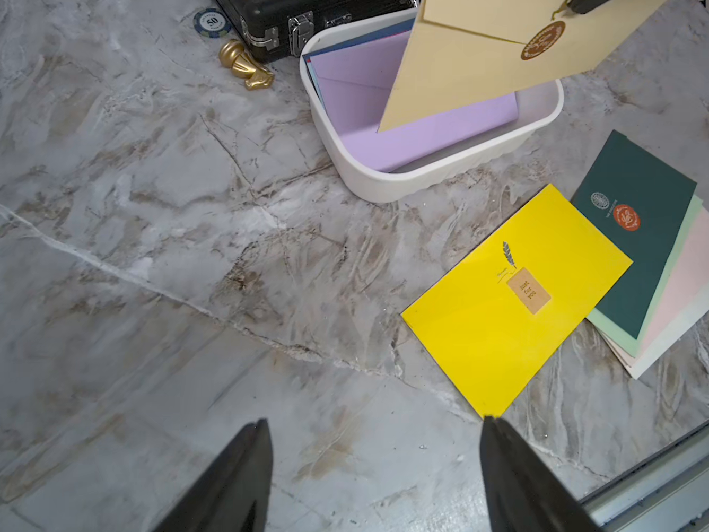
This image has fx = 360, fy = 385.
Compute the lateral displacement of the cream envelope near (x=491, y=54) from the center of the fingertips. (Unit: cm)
right by 7.2cm

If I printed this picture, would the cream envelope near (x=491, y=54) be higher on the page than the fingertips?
yes

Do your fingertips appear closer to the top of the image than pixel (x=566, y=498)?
yes

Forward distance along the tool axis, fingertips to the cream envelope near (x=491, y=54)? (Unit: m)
0.186m

